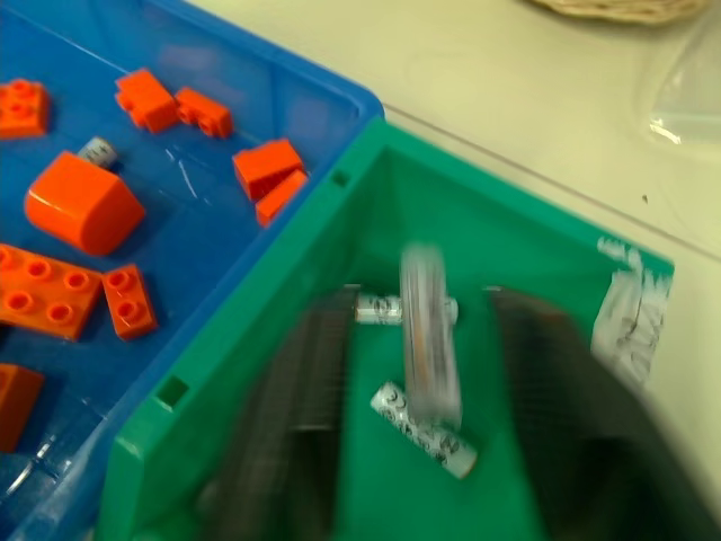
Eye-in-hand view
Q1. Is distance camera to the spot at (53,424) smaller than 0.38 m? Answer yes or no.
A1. yes

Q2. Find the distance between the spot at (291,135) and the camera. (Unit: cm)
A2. 24.3

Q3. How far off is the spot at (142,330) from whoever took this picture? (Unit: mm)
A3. 198

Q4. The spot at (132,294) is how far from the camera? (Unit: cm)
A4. 20.1

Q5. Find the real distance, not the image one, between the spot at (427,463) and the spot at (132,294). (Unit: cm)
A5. 15.0

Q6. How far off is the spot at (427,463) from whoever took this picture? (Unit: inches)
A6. 7.3

